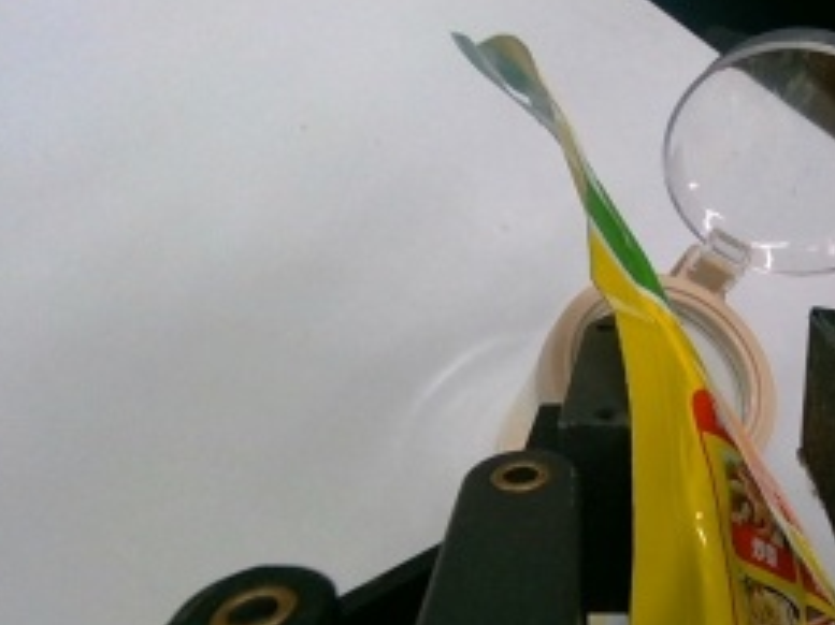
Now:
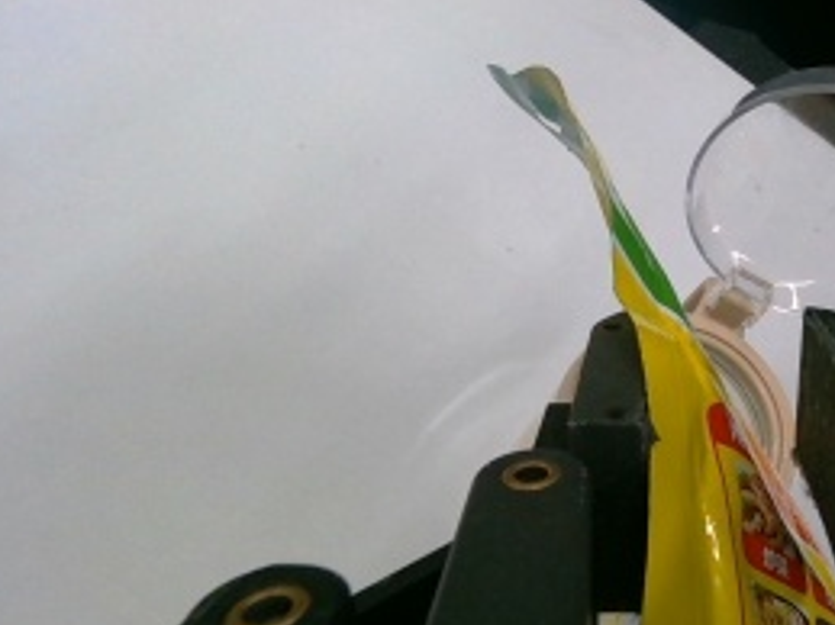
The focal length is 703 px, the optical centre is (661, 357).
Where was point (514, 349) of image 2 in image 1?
[506, 322]
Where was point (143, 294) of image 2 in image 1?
[148, 262]
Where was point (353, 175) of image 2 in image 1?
[352, 154]
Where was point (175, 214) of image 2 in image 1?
[181, 187]
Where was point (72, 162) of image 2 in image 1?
[84, 138]
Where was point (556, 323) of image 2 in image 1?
[548, 298]
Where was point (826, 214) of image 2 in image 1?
[799, 176]
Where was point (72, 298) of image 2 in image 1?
[81, 264]
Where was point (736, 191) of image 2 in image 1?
[711, 153]
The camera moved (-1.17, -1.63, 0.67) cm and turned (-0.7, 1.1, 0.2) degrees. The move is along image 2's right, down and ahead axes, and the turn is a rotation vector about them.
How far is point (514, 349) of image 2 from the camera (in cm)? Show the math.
In image 1: (506, 322)
Lens distortion: small
Without the rotation = (506, 322) rotated by (0.7, -1.1, -0.2) degrees = (492, 314)
Shift in y = 314 - 349 = -35 px
Pixels from centre = 314 - 357 = -43 px
Depth = (focal length * move down - pixels from centre * move ahead) / shift = (703 * (-1.63) - (-43) * 0.67) / (-35) = (-1145.89 - (-28.81)) / (-35) = -1117.08 / (-35) = 31.9 cm
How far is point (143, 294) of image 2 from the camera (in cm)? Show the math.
In image 1: (148, 262)
Lens distortion: small
Without the rotation = (148, 262) rotated by (0.7, -1.1, -0.2) degrees = (126, 254)
Shift in y = 254 - 294 = -40 px
Pixels from centre = 254 - 357 = -103 px
Depth = (focal length * move down - pixels from centre * move ahead) / shift = (703 * (-1.63) - (-103) * 0.67) / (-40) = (-1145.89 - (-69.01)) / (-40) = -1076.88 / (-40) = 26.9 cm
